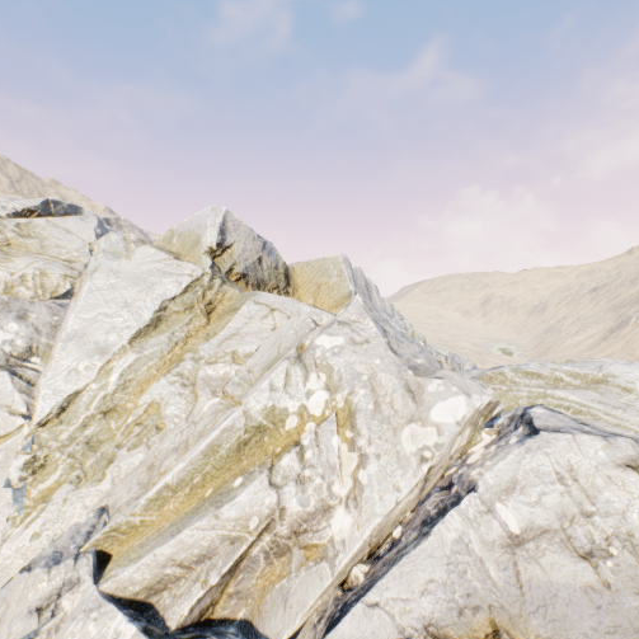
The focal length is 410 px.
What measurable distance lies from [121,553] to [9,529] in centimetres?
534

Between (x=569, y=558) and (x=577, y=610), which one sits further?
(x=569, y=558)

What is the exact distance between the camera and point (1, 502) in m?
11.6

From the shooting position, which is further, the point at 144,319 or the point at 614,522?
the point at 144,319

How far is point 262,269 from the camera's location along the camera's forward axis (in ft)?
62.5

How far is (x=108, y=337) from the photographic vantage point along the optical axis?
1418cm

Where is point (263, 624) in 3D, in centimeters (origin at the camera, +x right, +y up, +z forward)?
(-90, -497, 662)

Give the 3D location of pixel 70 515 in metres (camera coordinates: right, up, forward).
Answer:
(-6.61, -5.23, 11.09)

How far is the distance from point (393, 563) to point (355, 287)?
48.8ft

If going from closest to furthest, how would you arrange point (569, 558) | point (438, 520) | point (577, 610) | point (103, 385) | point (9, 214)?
point (577, 610) → point (569, 558) → point (438, 520) → point (103, 385) → point (9, 214)

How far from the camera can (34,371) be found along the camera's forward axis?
46.2 feet

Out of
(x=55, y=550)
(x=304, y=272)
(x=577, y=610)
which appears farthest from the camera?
(x=304, y=272)

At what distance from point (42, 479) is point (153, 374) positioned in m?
4.10

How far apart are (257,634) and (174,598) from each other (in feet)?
4.97

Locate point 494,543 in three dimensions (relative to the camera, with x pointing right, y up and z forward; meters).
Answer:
(2.60, -3.32, 5.88)

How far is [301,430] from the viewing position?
336 inches

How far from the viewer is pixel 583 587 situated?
17.2ft

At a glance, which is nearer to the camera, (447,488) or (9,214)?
(447,488)

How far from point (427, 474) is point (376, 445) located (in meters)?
1.01

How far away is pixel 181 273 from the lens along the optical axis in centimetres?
1606

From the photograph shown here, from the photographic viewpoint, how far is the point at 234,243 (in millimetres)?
17929

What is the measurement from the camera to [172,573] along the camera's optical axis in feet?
23.2

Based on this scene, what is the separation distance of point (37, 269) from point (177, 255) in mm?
6550
